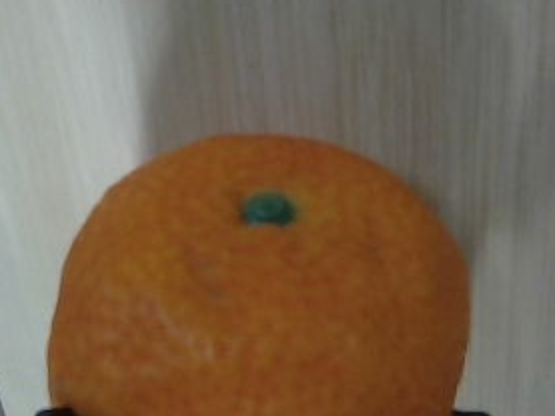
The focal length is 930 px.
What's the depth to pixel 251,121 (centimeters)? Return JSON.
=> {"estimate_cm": 17.4}
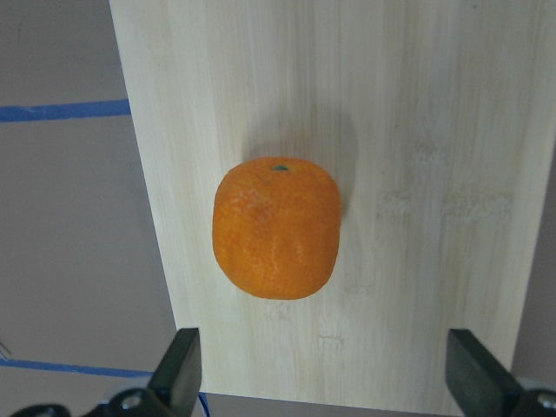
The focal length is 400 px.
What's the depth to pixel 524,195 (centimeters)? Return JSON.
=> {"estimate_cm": 22.3}
